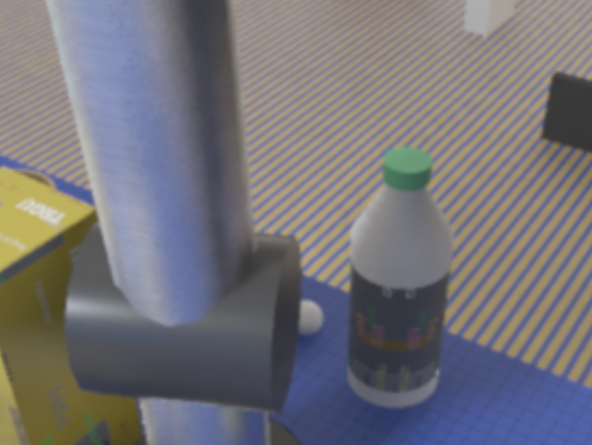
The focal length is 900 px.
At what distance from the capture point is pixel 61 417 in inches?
20.28

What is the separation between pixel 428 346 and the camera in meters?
0.60

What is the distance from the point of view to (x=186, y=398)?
0.44m

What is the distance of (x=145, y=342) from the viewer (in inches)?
16.66

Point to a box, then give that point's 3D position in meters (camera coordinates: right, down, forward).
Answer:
[11,340], at (-0.145, 0.061, 0.464)

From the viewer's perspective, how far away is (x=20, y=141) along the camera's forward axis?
2646 millimetres

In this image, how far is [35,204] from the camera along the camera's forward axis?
49.0 cm
